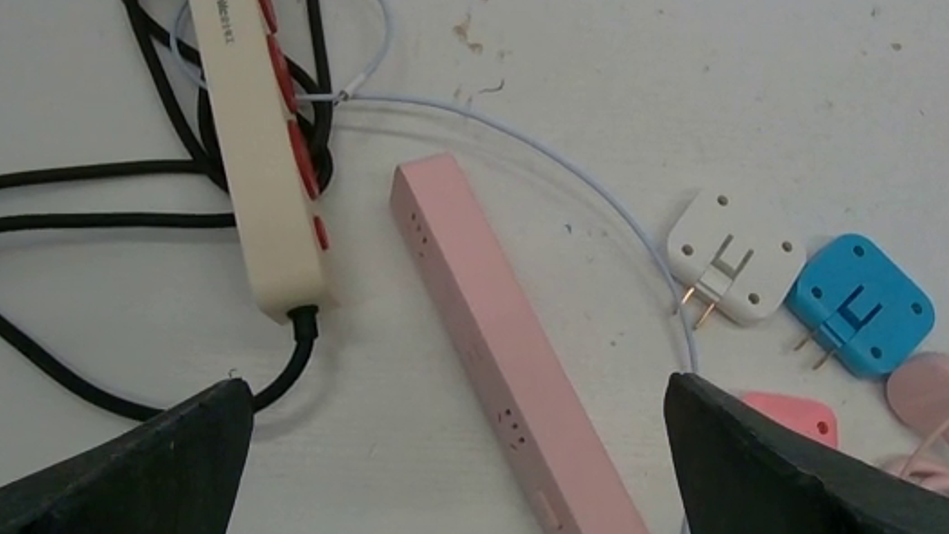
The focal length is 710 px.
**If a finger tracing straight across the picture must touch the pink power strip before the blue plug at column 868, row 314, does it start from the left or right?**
left

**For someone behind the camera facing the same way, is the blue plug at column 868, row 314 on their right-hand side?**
yes

